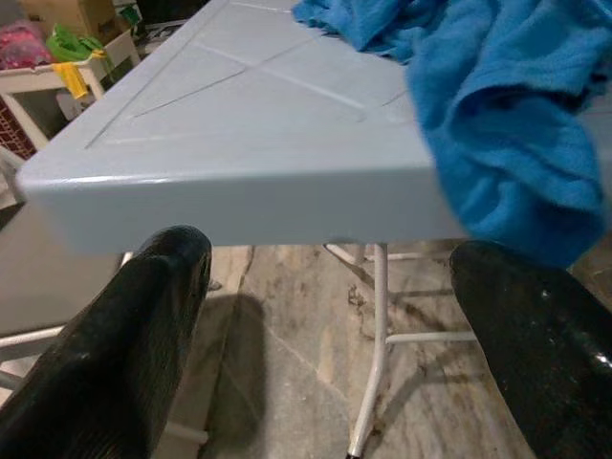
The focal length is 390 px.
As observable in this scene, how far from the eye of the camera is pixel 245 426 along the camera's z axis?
85.0 cm

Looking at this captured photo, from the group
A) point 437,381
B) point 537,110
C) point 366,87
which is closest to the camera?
point 537,110

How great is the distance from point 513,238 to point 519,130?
4.3cm

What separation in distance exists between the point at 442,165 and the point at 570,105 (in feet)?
0.21

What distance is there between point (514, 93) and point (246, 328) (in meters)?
0.95

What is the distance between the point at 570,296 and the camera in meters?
0.07

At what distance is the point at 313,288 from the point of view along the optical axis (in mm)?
1092

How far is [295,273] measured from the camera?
1.14 m

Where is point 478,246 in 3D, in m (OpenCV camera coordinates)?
(0.041, 0.004, 0.095)

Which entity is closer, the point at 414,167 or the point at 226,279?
the point at 414,167

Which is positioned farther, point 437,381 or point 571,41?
point 437,381

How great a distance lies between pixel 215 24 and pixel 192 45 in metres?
0.07

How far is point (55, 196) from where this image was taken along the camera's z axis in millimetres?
187

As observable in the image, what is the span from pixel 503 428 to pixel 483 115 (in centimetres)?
84.4

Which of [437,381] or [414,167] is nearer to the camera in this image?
[414,167]

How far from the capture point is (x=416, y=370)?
89.7cm

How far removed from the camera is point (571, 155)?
139 millimetres

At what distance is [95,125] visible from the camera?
22.4 cm

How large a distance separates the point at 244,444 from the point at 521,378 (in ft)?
2.91

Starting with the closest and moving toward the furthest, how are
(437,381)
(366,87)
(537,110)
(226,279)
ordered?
(537,110) → (366,87) → (437,381) → (226,279)

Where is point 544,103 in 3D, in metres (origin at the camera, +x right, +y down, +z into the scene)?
(0.092, -0.050, 0.152)

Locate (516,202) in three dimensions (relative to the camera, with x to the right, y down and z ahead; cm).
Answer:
(8.0, -1.1, 15.0)

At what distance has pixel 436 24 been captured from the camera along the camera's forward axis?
25.4 centimetres
